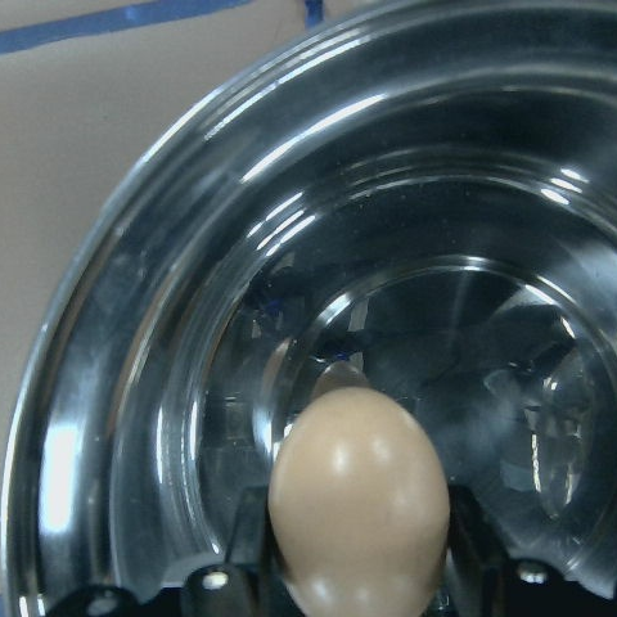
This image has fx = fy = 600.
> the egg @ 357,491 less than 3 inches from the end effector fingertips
yes
